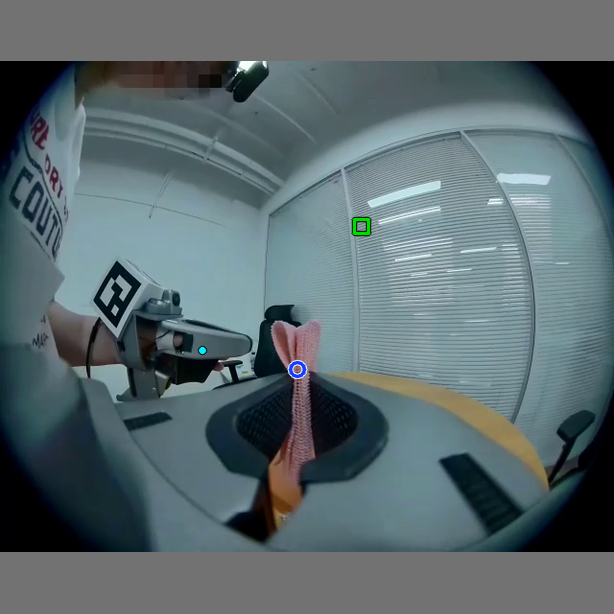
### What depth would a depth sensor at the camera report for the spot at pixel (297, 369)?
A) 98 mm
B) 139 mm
A)

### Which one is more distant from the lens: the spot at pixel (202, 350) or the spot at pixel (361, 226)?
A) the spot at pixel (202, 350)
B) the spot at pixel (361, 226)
B)

